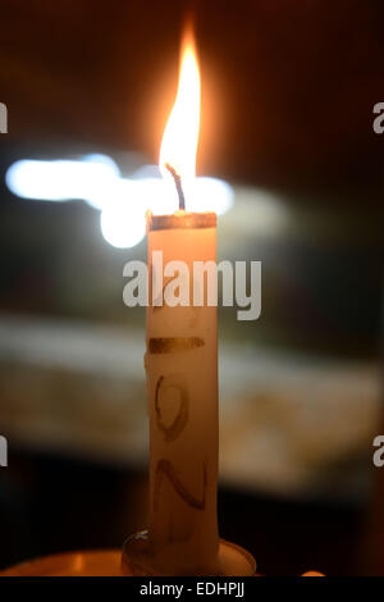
object width the lit candle at 181,370: 2.1 centimetres
the candle wick estimated length: 1.5 centimetres
measured depth of the lit candle at 181,370: 27.1 centimetres
